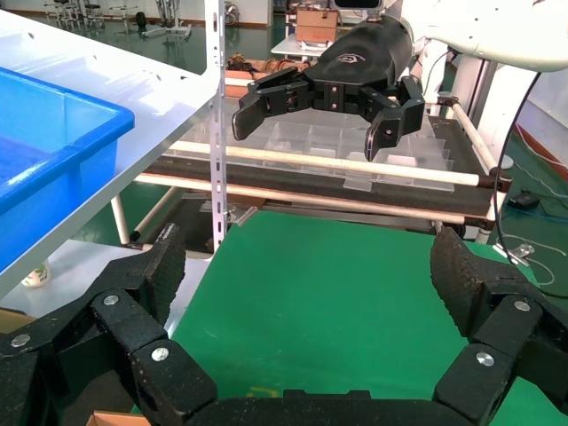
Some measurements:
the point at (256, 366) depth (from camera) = 52 centimetres.
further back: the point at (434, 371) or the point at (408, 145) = The point at (408, 145).
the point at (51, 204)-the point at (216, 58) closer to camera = The point at (51, 204).
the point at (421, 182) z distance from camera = 99 centimetres.
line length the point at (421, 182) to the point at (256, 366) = 67 centimetres.
